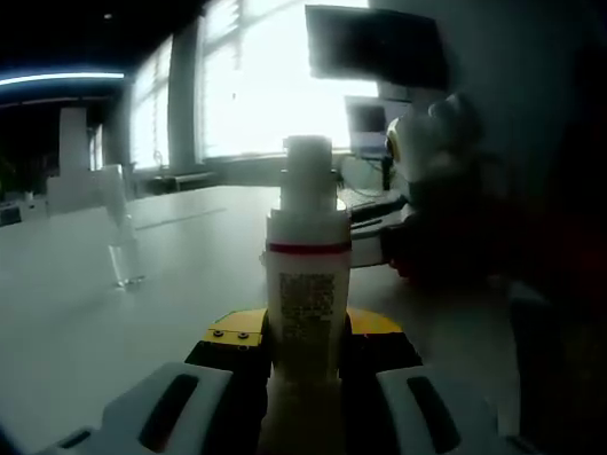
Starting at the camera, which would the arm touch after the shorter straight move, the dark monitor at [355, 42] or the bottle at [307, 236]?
The bottle.

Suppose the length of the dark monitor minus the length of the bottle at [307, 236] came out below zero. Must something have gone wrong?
Yes.

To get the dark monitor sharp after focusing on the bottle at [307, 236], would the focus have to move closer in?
No.

